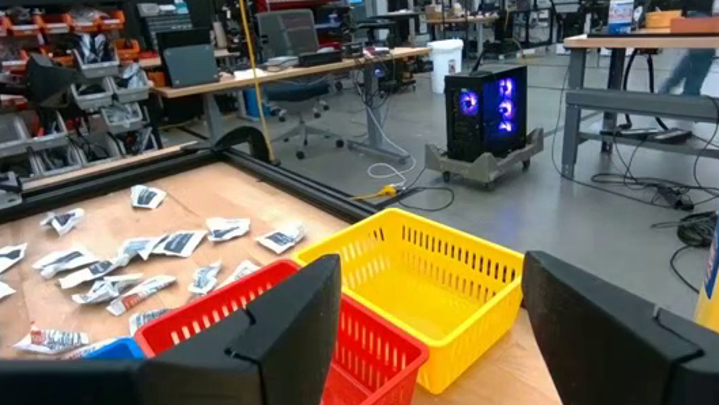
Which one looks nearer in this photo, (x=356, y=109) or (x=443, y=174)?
(x=443, y=174)

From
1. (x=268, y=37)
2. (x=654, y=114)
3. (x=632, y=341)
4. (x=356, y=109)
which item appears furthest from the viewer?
(x=356, y=109)

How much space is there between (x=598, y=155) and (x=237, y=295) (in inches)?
127.68

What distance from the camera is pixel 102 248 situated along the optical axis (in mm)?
519

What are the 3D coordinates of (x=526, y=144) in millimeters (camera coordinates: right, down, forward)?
(1149, -396, 2934)

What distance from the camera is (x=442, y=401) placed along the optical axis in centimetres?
27.0

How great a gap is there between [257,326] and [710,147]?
3178 millimetres

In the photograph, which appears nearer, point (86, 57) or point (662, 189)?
point (86, 57)

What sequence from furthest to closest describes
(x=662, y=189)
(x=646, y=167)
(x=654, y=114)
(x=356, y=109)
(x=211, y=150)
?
(x=356, y=109)
(x=646, y=167)
(x=662, y=189)
(x=654, y=114)
(x=211, y=150)

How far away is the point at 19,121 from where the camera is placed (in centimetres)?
200.3

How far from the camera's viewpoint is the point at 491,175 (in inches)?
102.69

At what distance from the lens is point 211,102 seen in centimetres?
266.8

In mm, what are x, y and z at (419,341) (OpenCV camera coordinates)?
(33, 76, 239)

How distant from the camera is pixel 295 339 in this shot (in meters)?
0.07

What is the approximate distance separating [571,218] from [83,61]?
2.49 meters

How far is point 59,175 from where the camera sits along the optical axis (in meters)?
0.76

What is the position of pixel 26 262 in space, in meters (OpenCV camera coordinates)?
(-0.369, 0.067, 0.508)

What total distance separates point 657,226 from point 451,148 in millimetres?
1225

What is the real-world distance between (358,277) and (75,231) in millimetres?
407

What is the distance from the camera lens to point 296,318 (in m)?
0.07

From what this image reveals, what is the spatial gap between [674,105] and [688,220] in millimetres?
553

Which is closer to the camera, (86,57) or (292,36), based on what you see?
(86,57)

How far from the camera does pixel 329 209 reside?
0.54 meters
